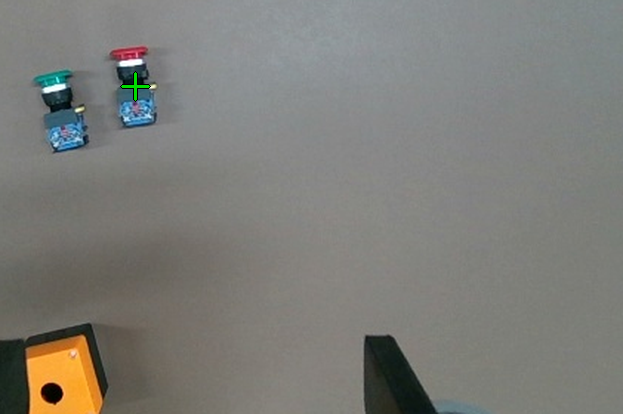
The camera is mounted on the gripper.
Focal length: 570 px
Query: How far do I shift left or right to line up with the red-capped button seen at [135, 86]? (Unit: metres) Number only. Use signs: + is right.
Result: -0.084
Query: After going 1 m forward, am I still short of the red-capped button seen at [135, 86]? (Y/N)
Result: N
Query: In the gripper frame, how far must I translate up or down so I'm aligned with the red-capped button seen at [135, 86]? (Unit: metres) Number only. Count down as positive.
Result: -0.065
